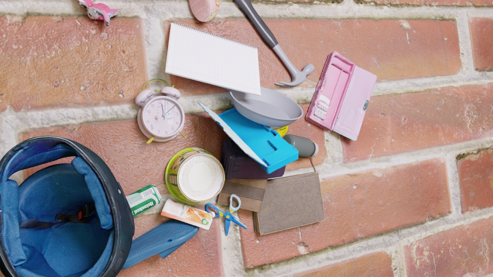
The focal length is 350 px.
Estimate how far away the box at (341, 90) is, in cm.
108.5
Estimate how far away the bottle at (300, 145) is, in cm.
100.6
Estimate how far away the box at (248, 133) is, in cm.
86.2
